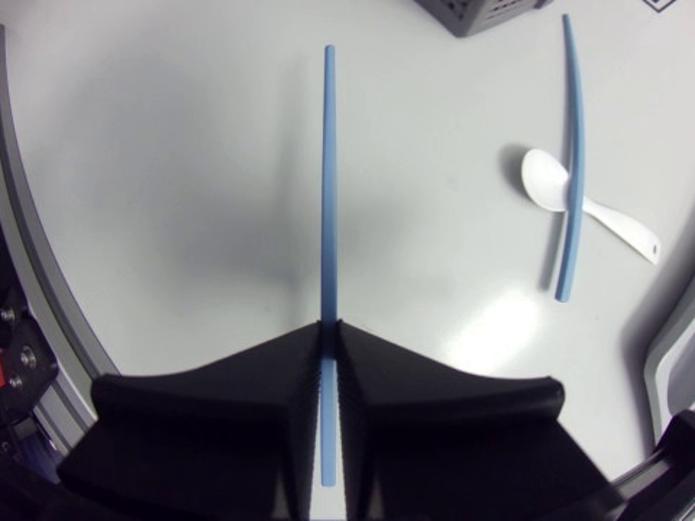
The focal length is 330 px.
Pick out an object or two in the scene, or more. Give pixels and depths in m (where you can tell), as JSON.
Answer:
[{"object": "thin blue stick", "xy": [327, 188]}, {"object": "white spoon", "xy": [582, 206], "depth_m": 0.135}]

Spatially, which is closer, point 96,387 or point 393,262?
point 96,387

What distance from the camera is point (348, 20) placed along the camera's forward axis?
0.140m

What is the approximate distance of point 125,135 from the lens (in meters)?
0.150

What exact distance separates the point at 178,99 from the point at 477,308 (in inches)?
7.50

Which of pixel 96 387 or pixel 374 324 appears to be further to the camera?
pixel 374 324

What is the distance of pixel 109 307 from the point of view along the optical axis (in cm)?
16.0

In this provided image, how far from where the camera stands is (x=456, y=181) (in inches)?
5.73

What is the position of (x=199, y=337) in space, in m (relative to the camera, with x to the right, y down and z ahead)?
(-0.077, 0.042, 0.158)

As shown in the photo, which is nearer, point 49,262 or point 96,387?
point 96,387

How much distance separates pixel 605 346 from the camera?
5.89 inches

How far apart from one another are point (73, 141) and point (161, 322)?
0.454 ft

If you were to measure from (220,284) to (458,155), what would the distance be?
0.131m

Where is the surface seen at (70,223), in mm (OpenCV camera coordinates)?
(-179, -21, 156)

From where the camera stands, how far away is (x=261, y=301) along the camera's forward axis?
15.4 centimetres

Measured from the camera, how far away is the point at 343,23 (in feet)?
0.459

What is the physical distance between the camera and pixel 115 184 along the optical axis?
153 millimetres

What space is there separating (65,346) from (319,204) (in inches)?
6.57
